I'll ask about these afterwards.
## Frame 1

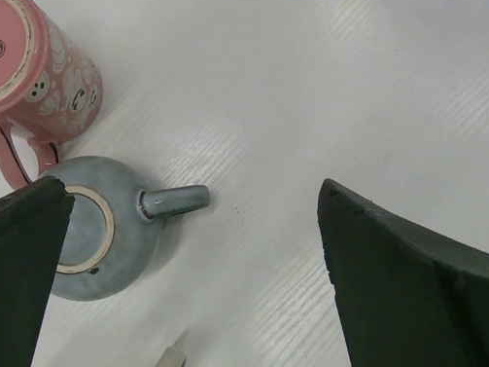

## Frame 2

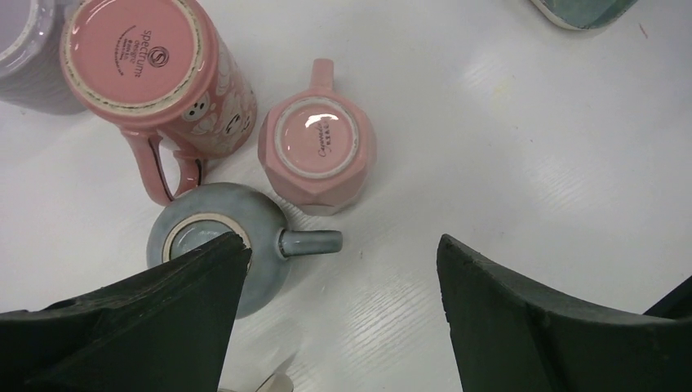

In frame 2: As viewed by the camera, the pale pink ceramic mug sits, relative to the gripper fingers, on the left.
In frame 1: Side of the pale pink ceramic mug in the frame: left.
